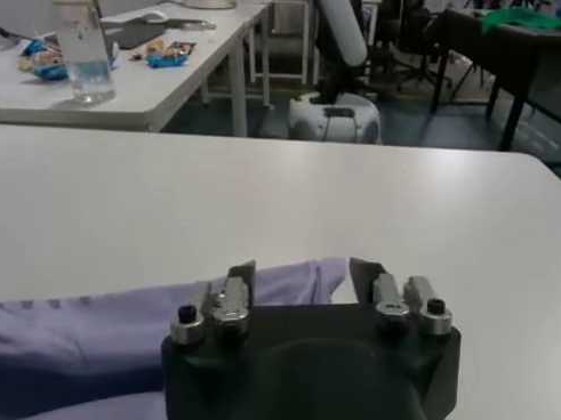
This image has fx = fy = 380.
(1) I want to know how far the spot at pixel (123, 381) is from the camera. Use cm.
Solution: 25 cm
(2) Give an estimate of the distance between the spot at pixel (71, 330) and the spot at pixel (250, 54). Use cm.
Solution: 391 cm
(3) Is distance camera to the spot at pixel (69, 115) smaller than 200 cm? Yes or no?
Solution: Yes
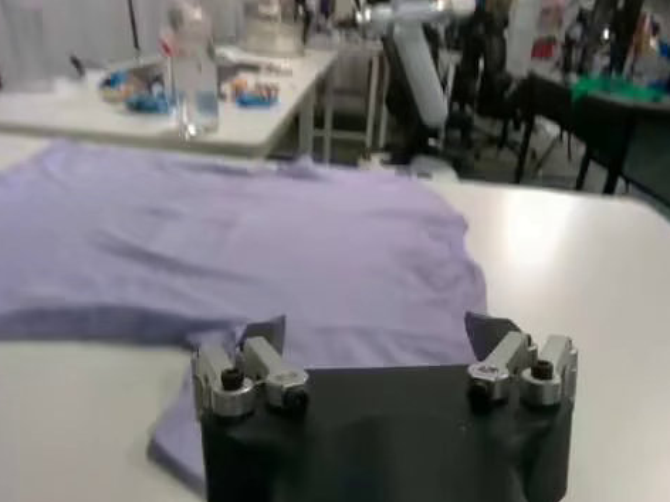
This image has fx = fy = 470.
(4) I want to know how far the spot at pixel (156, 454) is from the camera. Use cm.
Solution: 24 cm
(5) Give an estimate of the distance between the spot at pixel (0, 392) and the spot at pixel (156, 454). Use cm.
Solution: 9 cm
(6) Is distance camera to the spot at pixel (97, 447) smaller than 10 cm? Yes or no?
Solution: No
